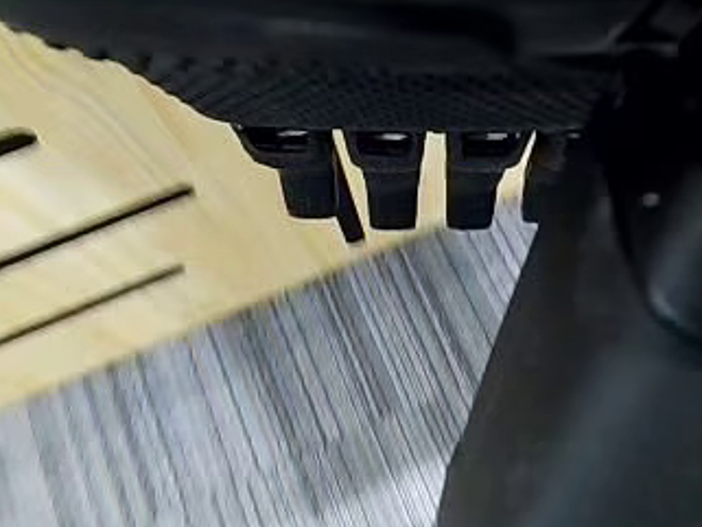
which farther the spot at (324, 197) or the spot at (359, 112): the spot at (324, 197)
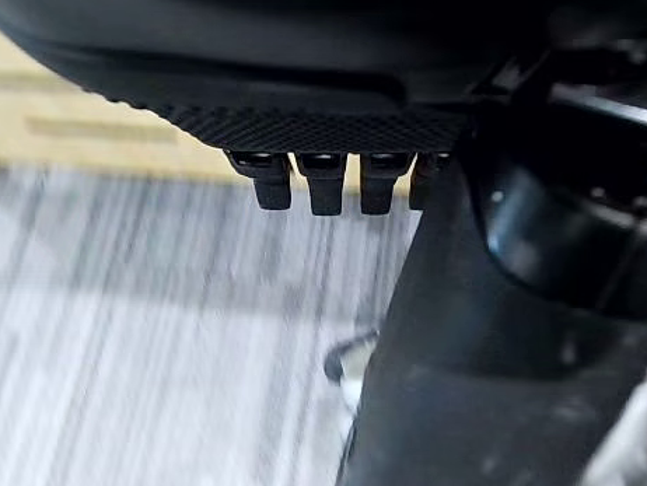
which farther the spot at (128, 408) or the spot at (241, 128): the spot at (128, 408)
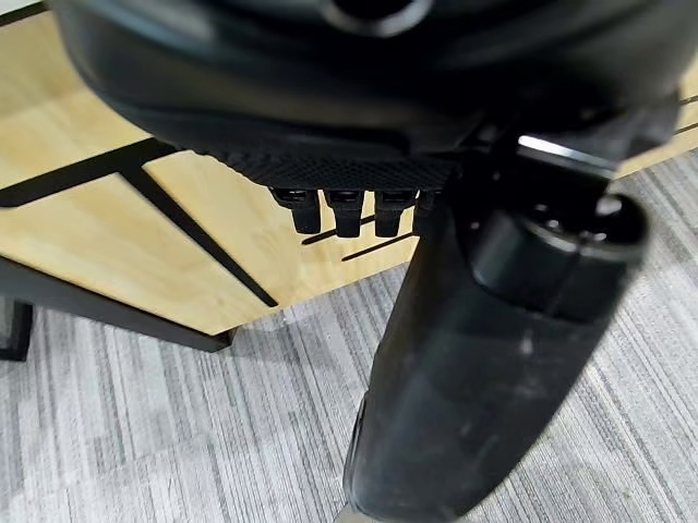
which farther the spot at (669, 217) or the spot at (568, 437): the spot at (669, 217)
